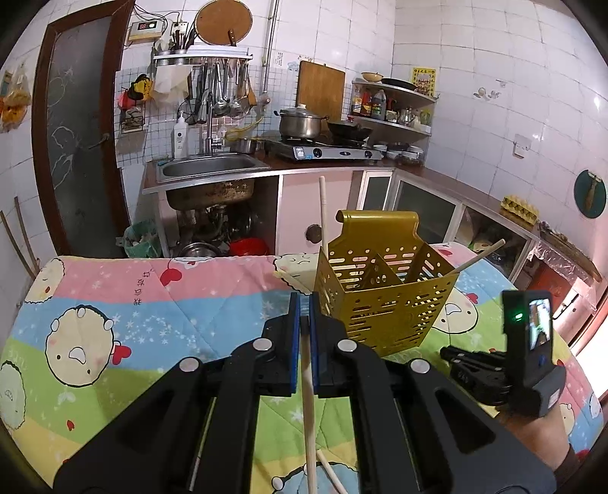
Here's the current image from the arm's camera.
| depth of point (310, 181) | 119 cm. |
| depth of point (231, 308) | 30 cm. |
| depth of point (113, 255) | 120 cm. |
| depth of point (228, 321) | 29 cm. |
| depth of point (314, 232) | 143 cm. |
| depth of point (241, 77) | 112 cm. |
